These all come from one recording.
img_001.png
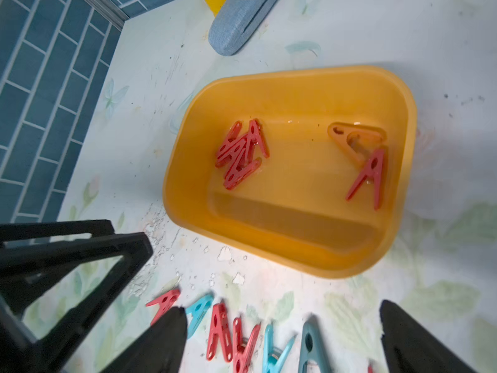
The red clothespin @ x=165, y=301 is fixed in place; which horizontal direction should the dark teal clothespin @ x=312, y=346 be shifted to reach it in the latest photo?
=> left
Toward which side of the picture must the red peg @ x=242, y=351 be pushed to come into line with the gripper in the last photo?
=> right
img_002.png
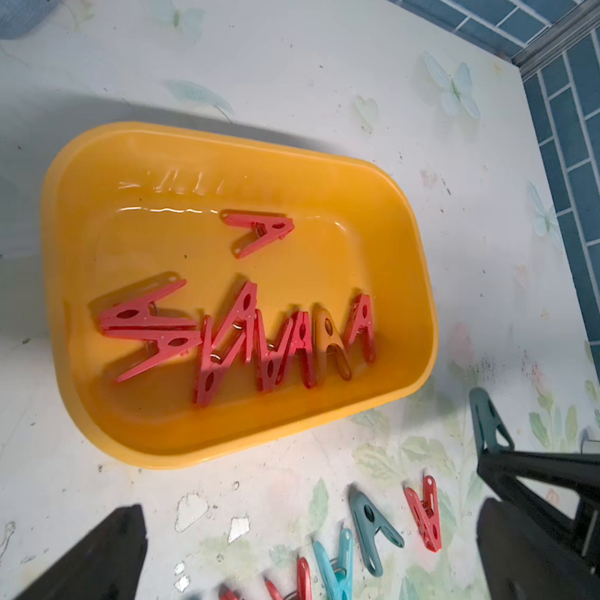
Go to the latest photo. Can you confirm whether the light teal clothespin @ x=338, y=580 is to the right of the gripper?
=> yes
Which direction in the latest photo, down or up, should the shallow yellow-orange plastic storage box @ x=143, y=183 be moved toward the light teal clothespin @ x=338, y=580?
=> down
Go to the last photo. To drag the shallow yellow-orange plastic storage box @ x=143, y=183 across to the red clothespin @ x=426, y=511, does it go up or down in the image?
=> down
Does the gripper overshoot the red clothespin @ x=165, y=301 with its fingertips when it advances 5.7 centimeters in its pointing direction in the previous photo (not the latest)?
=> no
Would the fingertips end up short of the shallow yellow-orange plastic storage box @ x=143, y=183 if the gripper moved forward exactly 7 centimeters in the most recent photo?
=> yes
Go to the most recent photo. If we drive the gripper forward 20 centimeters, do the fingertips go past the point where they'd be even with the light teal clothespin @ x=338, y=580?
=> yes
